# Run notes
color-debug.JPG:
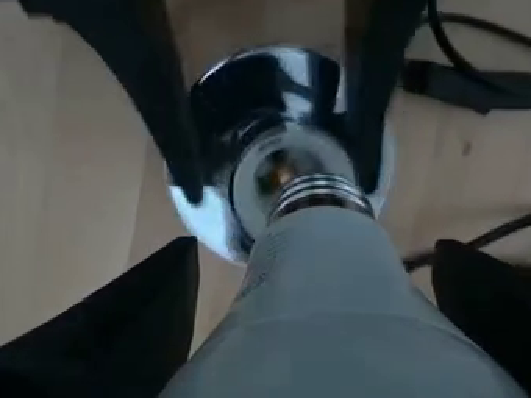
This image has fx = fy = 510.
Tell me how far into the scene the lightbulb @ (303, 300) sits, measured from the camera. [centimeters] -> 7.1
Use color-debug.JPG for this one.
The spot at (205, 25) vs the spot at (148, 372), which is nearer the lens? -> spot at (148, 372)
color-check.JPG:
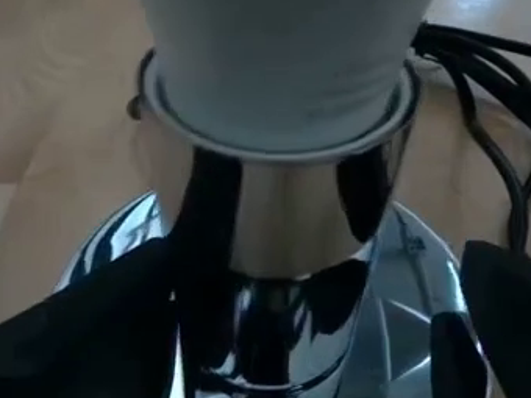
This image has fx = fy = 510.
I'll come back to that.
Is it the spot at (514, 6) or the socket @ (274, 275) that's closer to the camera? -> socket @ (274, 275)
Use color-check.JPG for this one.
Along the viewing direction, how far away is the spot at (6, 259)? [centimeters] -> 14.5
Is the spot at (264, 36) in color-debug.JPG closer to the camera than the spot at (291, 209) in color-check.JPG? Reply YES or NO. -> NO
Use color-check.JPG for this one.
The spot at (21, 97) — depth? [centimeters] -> 20.2
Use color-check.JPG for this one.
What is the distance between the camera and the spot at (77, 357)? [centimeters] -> 6.8
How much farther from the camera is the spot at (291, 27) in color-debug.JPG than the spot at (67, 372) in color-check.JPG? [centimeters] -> 15.9
